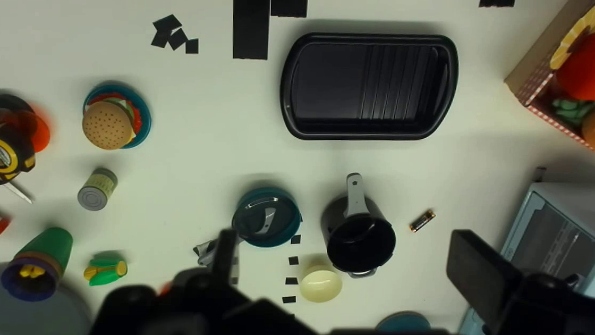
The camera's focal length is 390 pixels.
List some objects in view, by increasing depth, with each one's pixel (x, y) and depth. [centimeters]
1. black baking tray: [334, 86]; 58.4 cm
2. tin can: [95, 194]; 58.5 cm
3. black pot: [358, 239]; 68.7 cm

